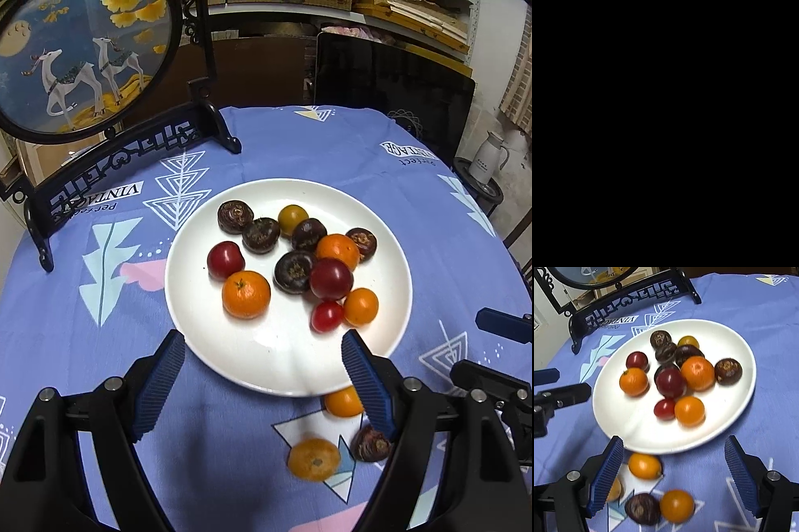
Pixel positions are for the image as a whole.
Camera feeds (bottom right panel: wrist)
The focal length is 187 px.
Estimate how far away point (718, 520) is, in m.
0.16
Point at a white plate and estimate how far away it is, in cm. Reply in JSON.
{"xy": [734, 342], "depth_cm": 28.0}
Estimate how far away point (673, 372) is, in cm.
22.9
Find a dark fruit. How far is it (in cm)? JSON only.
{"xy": [642, 508], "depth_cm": 17.6}
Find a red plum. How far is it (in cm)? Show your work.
Location: (671, 382)
Opposite edges: (663, 369), (678, 397)
Span in the image = √((678 - 663)² + (397 - 369)²) = 32 px
True span ≈ 3.9 cm
Depth = focal length × true span / span in the image = 187 × 3.9 / 32 = 22.8 cm
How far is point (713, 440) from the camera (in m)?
0.22
